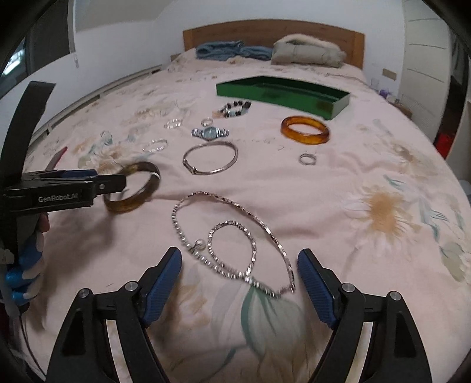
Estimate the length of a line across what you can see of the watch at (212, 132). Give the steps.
True span ≈ 5.5 cm
Edge pixels: (191, 136), (228, 130)
Apparent span = √((228 − 191)² + (136 − 130)²) = 37 px
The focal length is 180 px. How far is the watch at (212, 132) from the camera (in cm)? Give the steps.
Depth = focal length × true span ÷ apparent span = 180 × 5.5 ÷ 37 = 26.8 cm
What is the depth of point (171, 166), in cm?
20.2
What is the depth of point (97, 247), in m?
0.130
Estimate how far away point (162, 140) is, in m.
0.253
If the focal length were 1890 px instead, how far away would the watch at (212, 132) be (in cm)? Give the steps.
Depth = focal length × true span ÷ apparent span = 1890 × 5.5 ÷ 37 = 280.9 cm
